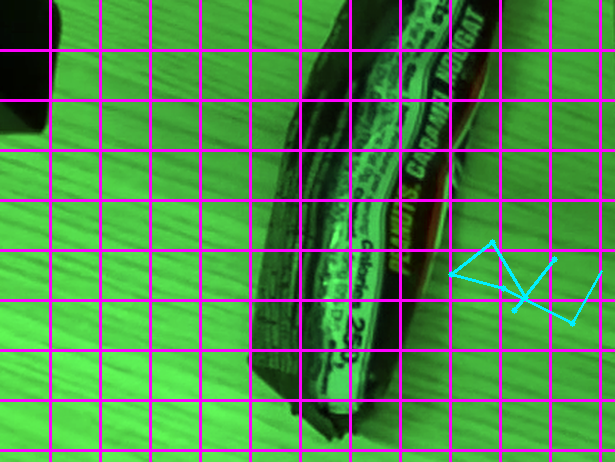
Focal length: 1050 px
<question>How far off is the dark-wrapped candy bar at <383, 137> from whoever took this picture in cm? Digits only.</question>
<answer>20.4</answer>
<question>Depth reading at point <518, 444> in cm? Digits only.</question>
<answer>21.0</answer>
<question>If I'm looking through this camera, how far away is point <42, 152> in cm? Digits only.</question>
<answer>24.9</answer>
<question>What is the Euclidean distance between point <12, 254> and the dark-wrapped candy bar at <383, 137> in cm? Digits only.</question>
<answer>8.9</answer>
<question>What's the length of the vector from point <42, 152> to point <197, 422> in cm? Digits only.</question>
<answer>7.0</answer>
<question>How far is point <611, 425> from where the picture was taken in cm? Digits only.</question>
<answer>20.7</answer>
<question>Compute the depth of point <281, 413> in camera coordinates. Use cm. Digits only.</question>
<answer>22.3</answer>
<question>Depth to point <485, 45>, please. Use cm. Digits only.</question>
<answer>21.6</answer>
